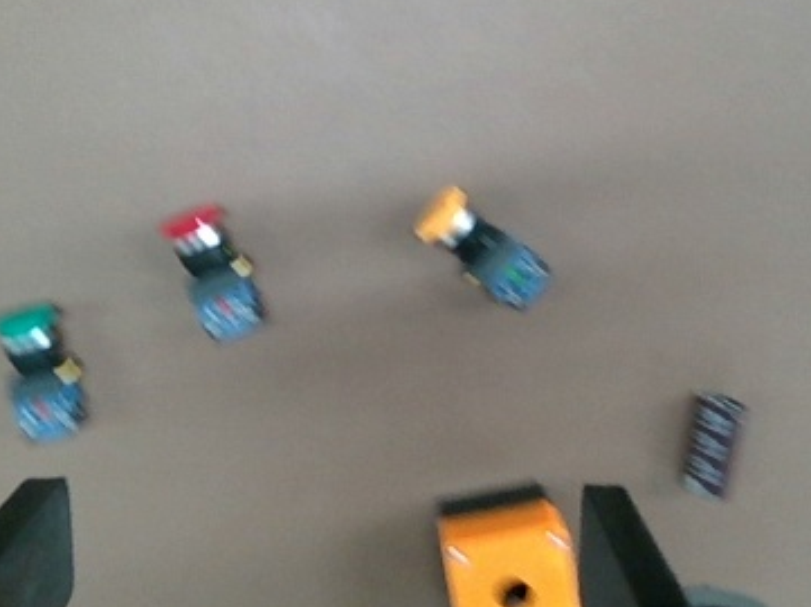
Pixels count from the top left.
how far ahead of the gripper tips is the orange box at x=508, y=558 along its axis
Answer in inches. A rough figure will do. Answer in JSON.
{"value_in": 13}

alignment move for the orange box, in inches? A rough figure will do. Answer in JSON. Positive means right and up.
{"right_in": 3, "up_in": -8}

